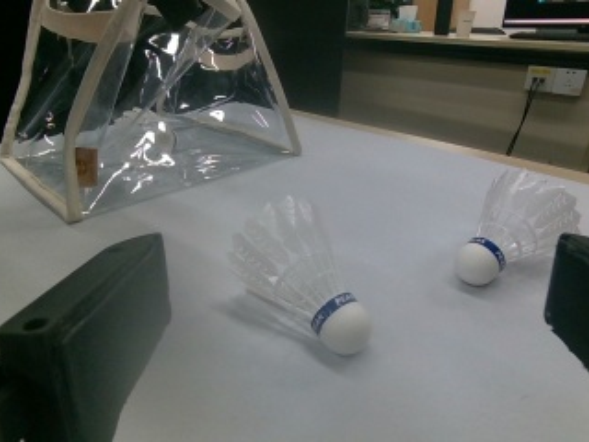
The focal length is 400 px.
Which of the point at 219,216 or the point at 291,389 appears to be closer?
the point at 291,389

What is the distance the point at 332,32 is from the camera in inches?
46.45

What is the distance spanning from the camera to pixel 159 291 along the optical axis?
0.248 feet

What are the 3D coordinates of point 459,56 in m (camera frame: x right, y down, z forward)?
(0.529, -0.529, 1.243)

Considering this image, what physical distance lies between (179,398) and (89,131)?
0.225 meters

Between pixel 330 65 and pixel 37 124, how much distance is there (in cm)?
98.7

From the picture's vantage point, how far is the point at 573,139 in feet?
3.578

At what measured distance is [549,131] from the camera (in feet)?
3.706

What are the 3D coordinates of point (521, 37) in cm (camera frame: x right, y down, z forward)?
(71.9, -58.0, 120.8)

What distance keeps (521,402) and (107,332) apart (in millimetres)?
173

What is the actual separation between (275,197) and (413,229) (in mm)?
125

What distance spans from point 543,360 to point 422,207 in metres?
0.174

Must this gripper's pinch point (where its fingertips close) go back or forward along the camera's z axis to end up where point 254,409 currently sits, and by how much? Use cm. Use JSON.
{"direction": "forward", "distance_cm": 5.6}

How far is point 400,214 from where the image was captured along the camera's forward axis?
0.326 metres

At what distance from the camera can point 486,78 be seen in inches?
47.42

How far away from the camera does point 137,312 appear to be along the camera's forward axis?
6.7cm

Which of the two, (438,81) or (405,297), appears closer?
(405,297)

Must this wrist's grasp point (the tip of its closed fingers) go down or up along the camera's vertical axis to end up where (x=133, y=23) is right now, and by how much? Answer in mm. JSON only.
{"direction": "up", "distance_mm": 125}

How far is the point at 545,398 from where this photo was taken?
0.540 ft

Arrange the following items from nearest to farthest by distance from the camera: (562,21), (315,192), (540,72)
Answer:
(315,192) → (540,72) → (562,21)

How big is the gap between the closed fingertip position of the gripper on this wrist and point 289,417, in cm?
9.2

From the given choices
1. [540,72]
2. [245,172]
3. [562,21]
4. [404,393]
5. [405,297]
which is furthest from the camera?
[562,21]

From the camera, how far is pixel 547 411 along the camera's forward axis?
15.9 centimetres

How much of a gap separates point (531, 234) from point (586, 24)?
1432mm

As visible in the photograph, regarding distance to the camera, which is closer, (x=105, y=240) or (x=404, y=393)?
(x=404, y=393)

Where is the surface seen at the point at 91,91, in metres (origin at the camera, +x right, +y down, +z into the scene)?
(-0.129, -0.083, 0.263)

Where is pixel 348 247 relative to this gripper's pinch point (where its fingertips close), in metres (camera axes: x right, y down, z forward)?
(0.022, 0.013, 0.171)
